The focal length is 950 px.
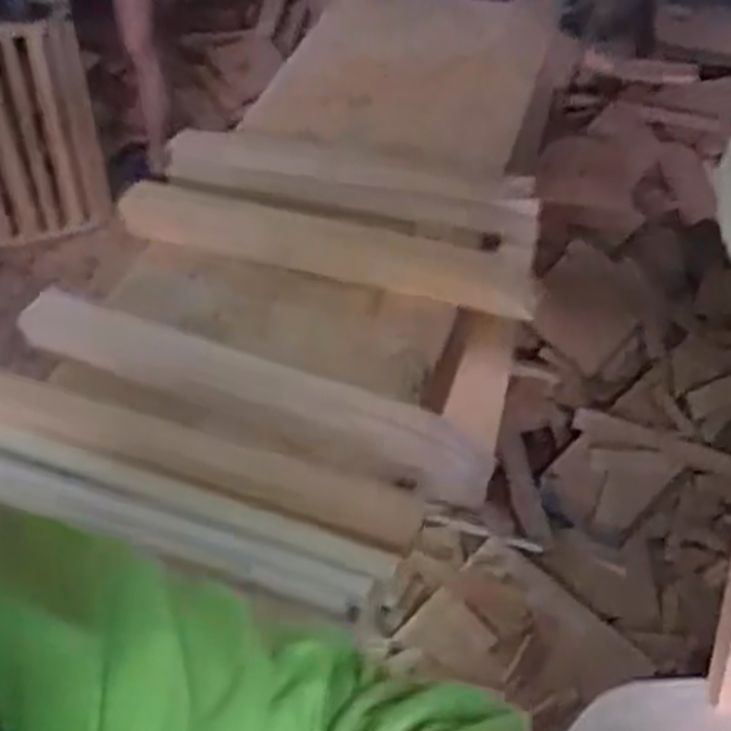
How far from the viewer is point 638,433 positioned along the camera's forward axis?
67.64 inches

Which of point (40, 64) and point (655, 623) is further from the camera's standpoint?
point (40, 64)

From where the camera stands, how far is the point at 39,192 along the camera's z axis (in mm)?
2417

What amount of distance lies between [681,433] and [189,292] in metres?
0.967

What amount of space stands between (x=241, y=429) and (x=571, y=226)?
1.276 meters

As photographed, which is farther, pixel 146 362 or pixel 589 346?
pixel 589 346

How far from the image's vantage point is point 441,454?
893 mm

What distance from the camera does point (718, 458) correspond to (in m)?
1.659

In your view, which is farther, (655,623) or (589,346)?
(589,346)

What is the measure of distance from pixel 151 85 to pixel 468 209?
60.48 inches

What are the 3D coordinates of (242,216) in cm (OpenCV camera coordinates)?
(-15.0, -18.4, 117.0)

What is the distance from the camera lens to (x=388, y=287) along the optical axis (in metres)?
1.116

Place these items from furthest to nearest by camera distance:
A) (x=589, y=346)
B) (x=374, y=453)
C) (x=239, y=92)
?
(x=239, y=92), (x=589, y=346), (x=374, y=453)

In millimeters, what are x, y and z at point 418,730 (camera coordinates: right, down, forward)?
(16, 110, 284)

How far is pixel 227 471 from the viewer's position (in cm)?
87.9

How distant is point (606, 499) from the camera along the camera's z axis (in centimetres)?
170.2

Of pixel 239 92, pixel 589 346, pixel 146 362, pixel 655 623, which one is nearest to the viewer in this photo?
pixel 146 362

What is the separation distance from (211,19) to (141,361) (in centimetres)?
201.0

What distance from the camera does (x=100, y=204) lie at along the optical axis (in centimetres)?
240.6

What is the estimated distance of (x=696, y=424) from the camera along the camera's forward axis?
66.58 inches

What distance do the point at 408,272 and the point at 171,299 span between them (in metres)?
0.301

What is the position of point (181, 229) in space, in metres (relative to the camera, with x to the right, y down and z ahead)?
(-0.234, -0.173, 1.209)

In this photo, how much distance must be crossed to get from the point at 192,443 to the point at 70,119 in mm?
1692
